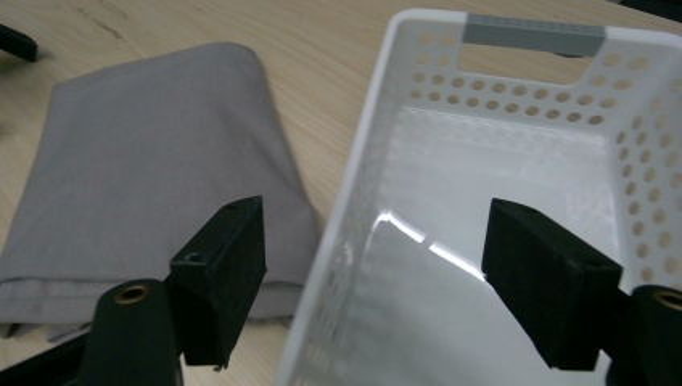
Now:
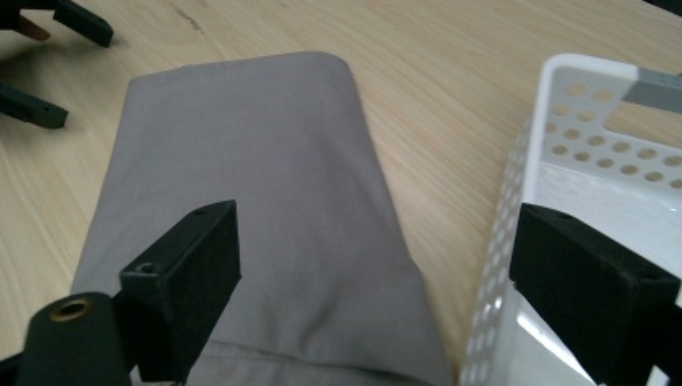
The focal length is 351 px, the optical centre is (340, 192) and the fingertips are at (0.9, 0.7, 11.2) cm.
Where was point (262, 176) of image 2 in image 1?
[169, 146]
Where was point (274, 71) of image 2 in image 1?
[183, 62]
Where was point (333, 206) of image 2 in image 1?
[232, 162]
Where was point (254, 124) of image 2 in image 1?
[163, 106]
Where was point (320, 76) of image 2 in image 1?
[224, 61]
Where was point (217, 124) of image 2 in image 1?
[131, 110]
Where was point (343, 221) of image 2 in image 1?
[240, 172]
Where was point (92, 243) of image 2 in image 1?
[18, 224]
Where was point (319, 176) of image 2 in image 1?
[219, 139]
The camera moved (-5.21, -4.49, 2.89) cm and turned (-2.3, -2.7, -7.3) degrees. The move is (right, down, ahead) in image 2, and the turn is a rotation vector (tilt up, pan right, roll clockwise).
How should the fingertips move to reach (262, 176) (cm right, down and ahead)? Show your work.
In image 1: (169, 146)
Lens distortion: small
With the camera's turn undone = (169, 146) rotated by (2.3, 2.7, 7.3) degrees = (196, 113)
Shift in x = 196 − 262 = -66 px
Pixels from centre = 196 − 340 = -144 px
Depth = (focal length × move right − pixels from centre × move ahead) / shift = (351 × (-5.21) − (-144) × 2.89) / (-66) = (-1828.71 − (-416.16)) / (-66) = -1412.55 / (-66) = 21.4 cm
Right of the camera = (x − centre x) × depth / focal length = (262 − 340) × 21.4 / 351 = -4.8 cm
Down from the camera = (y − centre y) × depth / focal length = (176 − 192) × 21.4 / 351 = -1.0 cm
Offset = (right, down, depth) − fingertips = (-4.8, -1.0, 21.4) − (0.9, 0.7, 11.2) = (-5.7, -1.7, 10.2) cm
Between the fingers? no
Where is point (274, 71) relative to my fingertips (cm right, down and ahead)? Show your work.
In image 1: (183, 62)
Lens distortion: small
With the camera's turn undone = (183, 62) rotated by (2.3, 2.7, 7.3) degrees = (218, 30)
Shift in x = 218 − 274 = -56 px
Pixels from centre = 218 − 340 = -122 px
Depth = (focal length × move right − pixels from centre × move ahead) / shift = (351 × (-5.21) − (-122) × 2.89) / (-56) = (-1828.71 − (-352.58)) / (-56) = -1476.13 / (-56) = 26.4 cm
Right of the camera = (x − centre x) × depth / focal length = (274 − 340) × 26.4 / 351 = -5.0 cm
Down from the camera = (y − centre y) × depth / focal length = (71 − 192) × 26.4 / 351 = -9.1 cm
Offset = (right, down, depth) − fingertips = (-5.0, -9.1, 26.4) − (0.9, 0.7, 11.2) = (-5.9, -9.8, 15.2) cm
Between the fingers? no
